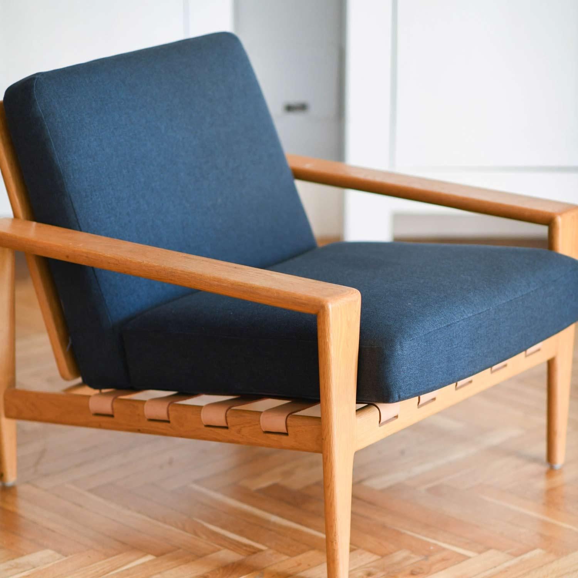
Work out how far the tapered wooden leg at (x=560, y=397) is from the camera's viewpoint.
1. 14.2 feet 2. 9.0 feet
2. 9.0 feet
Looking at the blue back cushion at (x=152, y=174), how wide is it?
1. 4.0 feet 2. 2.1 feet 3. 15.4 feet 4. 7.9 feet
2. 2.1 feet
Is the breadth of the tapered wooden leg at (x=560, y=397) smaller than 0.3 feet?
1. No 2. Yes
2. Yes
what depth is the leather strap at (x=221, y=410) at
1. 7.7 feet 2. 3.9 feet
1. 7.7 feet
